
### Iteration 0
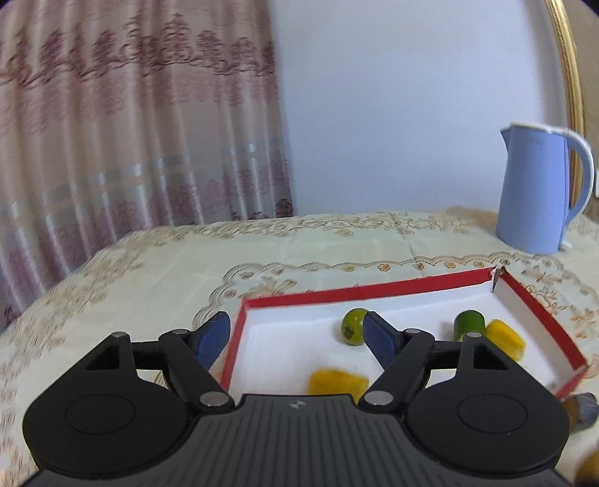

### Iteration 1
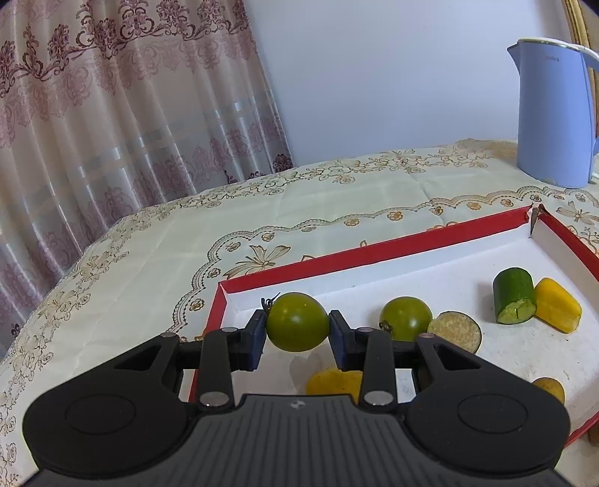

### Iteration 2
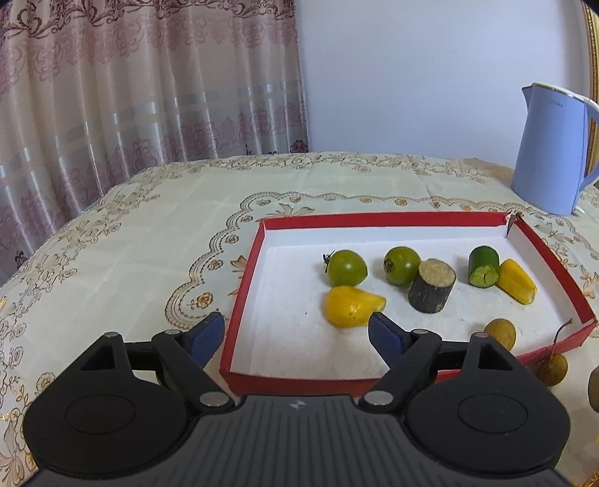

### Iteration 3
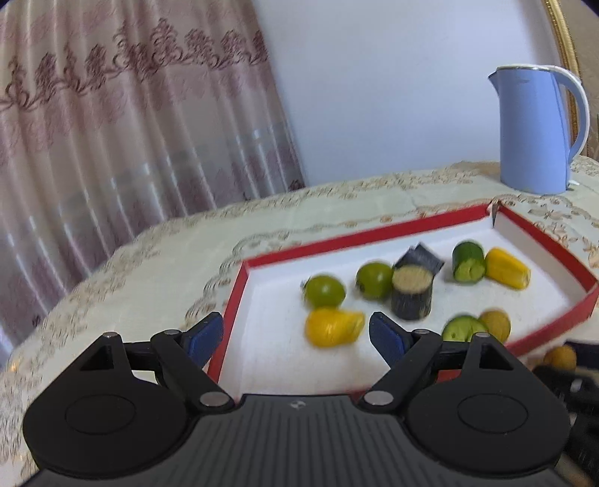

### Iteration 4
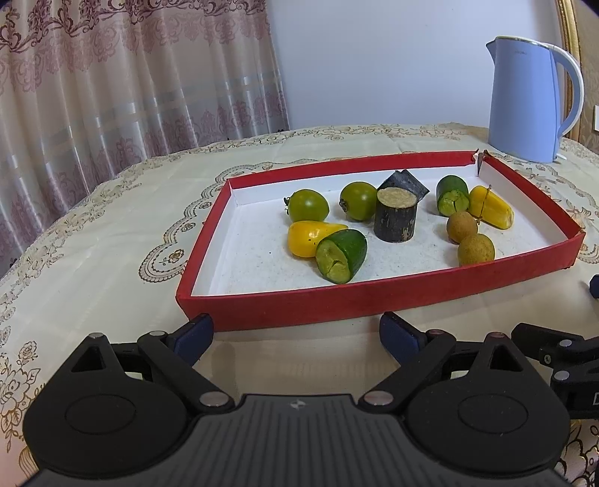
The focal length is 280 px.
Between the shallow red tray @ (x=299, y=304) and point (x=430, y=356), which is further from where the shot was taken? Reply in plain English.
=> Looking at point (x=430, y=356) and the shallow red tray @ (x=299, y=304), the one further back is the shallow red tray @ (x=299, y=304).
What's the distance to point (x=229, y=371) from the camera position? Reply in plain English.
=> The camera is separated from point (x=229, y=371) by 14.4 cm.
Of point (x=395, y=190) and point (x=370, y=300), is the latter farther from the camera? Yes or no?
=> No
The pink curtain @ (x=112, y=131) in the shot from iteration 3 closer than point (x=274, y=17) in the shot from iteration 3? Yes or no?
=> Yes
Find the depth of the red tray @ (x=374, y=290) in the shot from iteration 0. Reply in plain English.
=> Relative to the camera, the red tray @ (x=374, y=290) in the shot from iteration 0 sits at a depth of 29.4 cm.
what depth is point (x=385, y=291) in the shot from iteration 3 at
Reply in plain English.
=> In camera coordinates, point (x=385, y=291) in the shot from iteration 3 has a depth of 22.9 cm.
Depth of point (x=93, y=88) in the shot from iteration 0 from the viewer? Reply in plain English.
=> From where the picture was taken, point (x=93, y=88) in the shot from iteration 0 is about 59.2 cm away.
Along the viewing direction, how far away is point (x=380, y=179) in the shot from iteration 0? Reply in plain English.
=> Point (x=380, y=179) in the shot from iteration 0 is at a depth of 117.3 cm.
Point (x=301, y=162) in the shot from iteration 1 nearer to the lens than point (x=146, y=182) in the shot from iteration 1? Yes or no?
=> No
